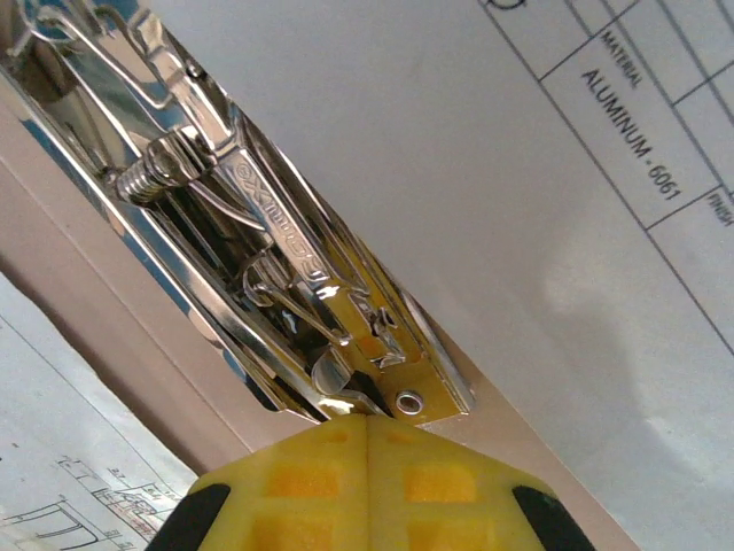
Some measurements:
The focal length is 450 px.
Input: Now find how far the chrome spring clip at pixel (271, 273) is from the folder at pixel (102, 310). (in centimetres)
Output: ~4.4cm
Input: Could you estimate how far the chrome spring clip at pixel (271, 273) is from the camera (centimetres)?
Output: Looks like 8.2cm.
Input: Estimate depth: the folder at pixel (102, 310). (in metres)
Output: Approximately 0.097m.
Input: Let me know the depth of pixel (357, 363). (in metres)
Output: I'd estimate 0.090m.
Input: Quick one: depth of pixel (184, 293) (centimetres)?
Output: About 8.3cm.
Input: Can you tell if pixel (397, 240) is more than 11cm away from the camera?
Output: nope
